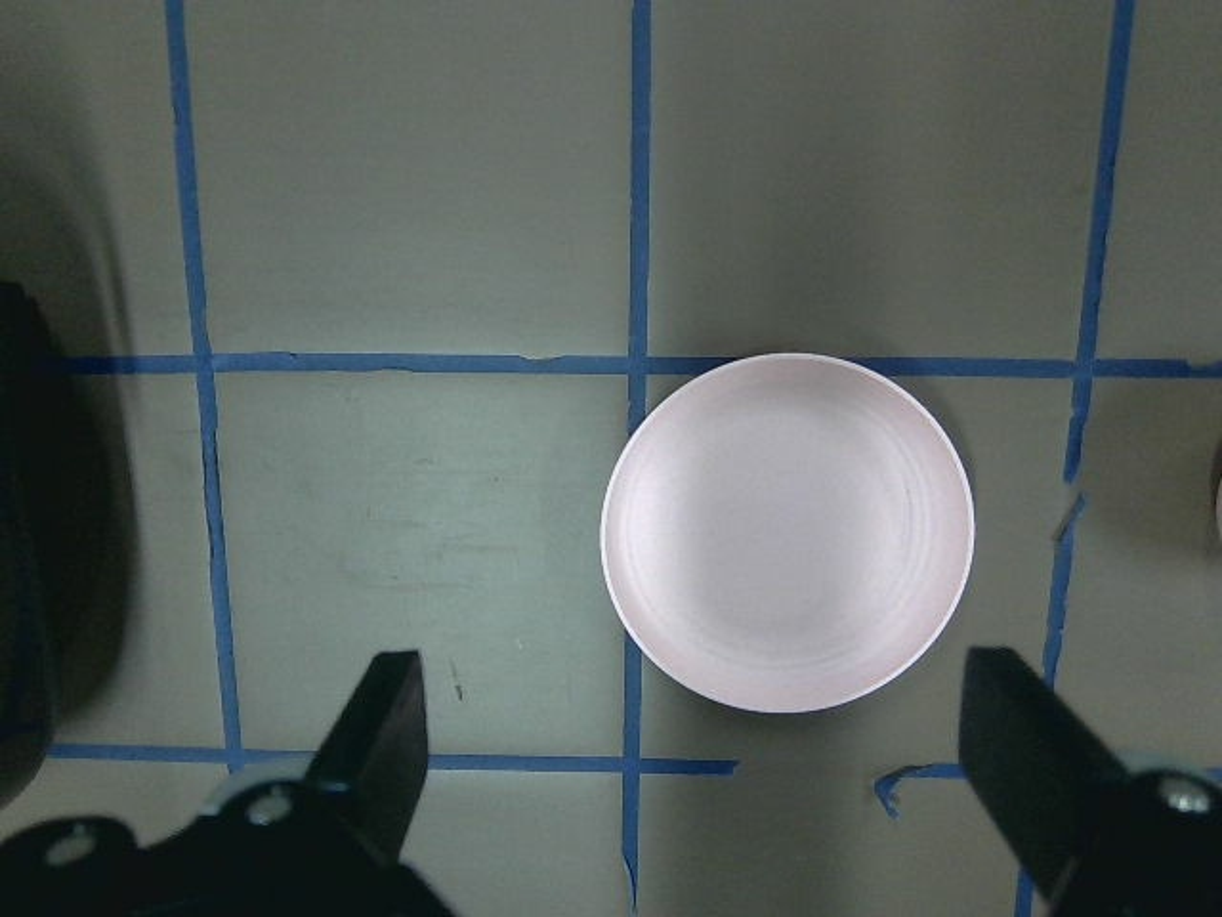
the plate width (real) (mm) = 198
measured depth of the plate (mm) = 497
